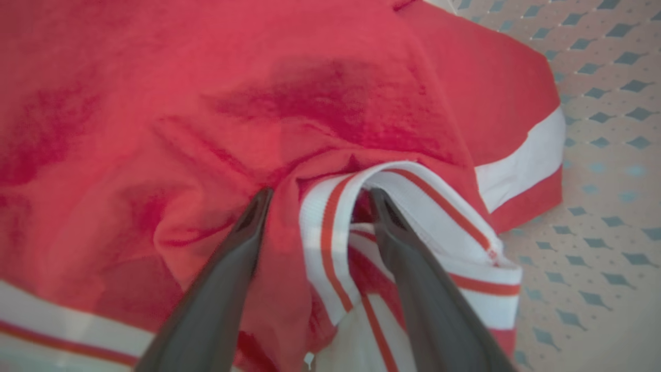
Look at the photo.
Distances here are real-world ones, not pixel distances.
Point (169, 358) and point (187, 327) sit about 0.7 cm from each other.
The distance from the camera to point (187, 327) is 5.4 cm.
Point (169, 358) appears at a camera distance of 4.8 cm.
